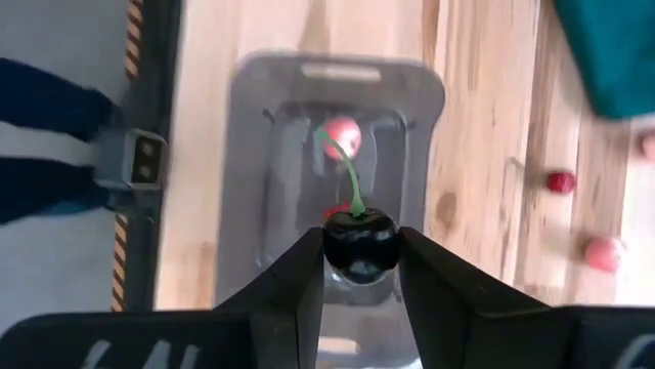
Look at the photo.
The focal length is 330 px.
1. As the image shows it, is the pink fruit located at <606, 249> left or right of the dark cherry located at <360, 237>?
Right.
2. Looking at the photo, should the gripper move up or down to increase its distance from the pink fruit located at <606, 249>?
Up.
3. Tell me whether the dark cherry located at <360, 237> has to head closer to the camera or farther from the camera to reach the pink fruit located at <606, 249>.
Farther.
